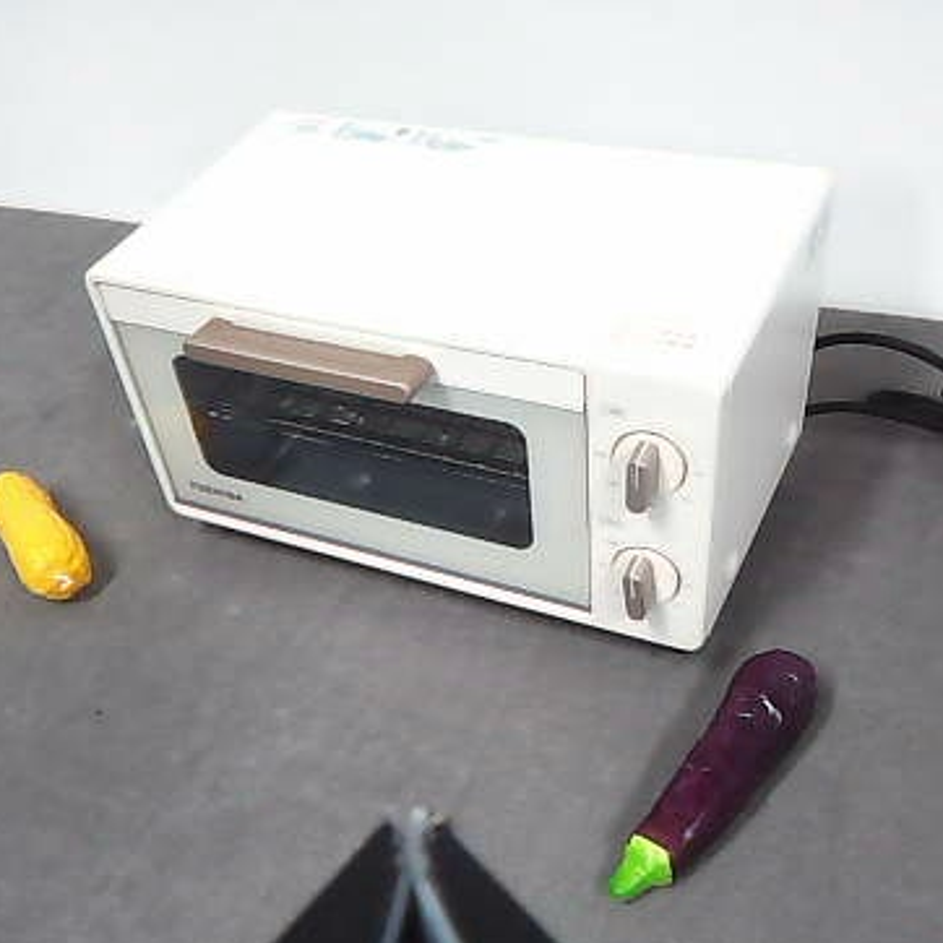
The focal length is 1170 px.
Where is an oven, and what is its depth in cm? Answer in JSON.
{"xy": [480, 365], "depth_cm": 56.6}
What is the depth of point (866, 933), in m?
0.551
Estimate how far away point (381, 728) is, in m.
0.663
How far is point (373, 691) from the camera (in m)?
0.681
